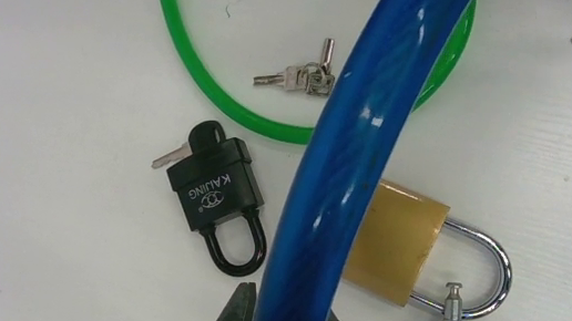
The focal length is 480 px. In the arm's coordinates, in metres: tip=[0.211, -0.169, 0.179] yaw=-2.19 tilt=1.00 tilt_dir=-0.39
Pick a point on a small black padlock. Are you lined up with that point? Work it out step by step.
Small black padlock: at (211, 177)
Where the gripper would land if it went straight down: (366, 277)
Offset right in the image ≈ -0.099 m
Offset up in the image ≈ 0.066 m
Image right, in the arm's axes = (cos(yaw), sin(yaw)) = (cos(-2.19), sin(-2.19)) = (-0.580, -0.814)
Image up, in the arm's axes = (-sin(yaw), cos(yaw)) = (0.814, -0.580)
Move = offset right × image right + offset up × image up = -0.099 × (-0.580, -0.814) + 0.066 × (0.814, -0.580) = (0.111, 0.042) m
Target = tip + move = (0.211, -0.169) + (0.111, 0.042) = (0.322, -0.127) m
Distance to move = √(0.111² + 0.042²) = 0.119 m
Lined up (within 0.02 m)? 0.119 ≥ 0.02, so no
